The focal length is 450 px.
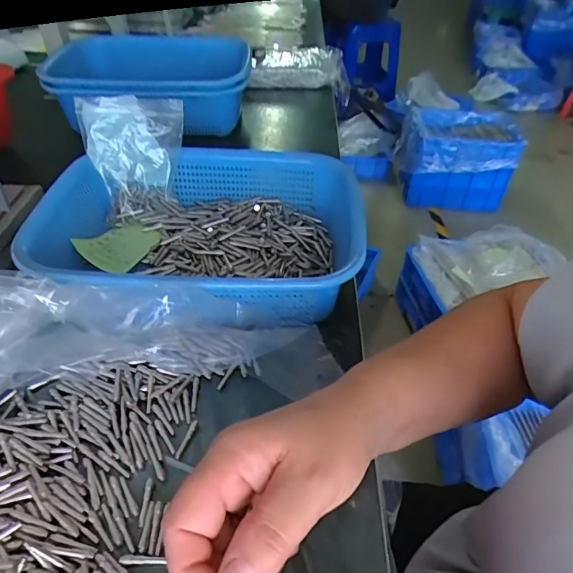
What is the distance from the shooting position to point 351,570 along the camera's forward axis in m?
0.259

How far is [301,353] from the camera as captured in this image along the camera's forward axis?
1.173 ft

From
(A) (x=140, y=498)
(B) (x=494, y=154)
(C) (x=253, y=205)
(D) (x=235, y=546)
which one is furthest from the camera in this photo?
(B) (x=494, y=154)

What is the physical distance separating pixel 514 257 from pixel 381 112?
1.472m

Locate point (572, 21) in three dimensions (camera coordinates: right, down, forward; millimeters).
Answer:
(1349, -1247, 2101)

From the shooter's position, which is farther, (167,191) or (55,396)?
(167,191)

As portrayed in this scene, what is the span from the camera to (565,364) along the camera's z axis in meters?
0.280

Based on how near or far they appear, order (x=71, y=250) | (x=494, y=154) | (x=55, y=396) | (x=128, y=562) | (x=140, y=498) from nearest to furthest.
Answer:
(x=128, y=562)
(x=140, y=498)
(x=55, y=396)
(x=71, y=250)
(x=494, y=154)

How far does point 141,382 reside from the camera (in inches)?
13.58

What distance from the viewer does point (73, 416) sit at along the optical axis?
1.051ft

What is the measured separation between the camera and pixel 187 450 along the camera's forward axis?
31.2cm

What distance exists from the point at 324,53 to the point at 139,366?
79.1cm

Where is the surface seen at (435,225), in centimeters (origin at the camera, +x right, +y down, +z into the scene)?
(65.8, -26.8, 196.5)

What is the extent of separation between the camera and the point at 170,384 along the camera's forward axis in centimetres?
34.3

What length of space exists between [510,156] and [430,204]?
16.06 inches

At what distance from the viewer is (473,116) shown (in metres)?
1.905

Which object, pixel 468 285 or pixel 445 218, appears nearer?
pixel 468 285

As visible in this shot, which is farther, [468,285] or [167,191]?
[468,285]

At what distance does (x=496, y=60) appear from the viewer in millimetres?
2391

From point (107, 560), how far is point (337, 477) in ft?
0.504

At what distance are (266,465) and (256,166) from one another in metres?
0.351

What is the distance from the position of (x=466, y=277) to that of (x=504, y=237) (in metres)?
0.199

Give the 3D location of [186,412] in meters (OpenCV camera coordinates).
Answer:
(-0.074, 0.093, 0.330)
